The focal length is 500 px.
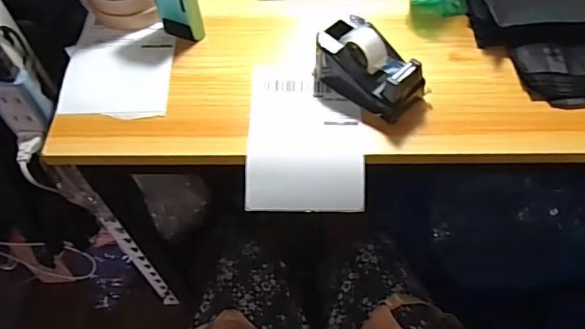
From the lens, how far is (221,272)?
579 mm

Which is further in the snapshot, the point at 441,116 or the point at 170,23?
the point at 170,23

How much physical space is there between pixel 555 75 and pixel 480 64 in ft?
0.216

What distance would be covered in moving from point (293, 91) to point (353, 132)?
72 mm

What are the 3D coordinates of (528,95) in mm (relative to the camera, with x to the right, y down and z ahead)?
(218, -64, 454)

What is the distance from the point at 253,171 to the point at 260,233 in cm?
70.6

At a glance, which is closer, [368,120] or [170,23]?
[368,120]

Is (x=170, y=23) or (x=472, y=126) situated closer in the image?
(x=472, y=126)

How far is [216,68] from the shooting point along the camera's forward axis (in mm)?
489

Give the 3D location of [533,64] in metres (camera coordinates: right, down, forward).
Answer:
(0.223, -0.092, 0.455)

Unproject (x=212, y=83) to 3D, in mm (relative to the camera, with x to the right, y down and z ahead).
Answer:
(-77, -79, 479)

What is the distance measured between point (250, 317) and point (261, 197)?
171 mm

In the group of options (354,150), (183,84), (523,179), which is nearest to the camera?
(354,150)

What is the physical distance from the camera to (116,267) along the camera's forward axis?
97.6 centimetres

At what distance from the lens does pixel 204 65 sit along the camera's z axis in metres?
0.489

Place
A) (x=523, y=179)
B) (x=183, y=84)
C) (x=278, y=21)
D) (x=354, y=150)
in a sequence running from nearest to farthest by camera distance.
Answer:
(x=354, y=150) < (x=183, y=84) < (x=278, y=21) < (x=523, y=179)

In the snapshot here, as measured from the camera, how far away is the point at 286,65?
487 millimetres

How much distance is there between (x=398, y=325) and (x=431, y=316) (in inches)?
2.19

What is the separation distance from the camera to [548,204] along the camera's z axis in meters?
0.869

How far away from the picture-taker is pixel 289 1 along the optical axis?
53.9cm

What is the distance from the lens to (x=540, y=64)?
0.454m

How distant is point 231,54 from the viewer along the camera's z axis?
50.2 cm

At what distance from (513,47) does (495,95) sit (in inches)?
2.29
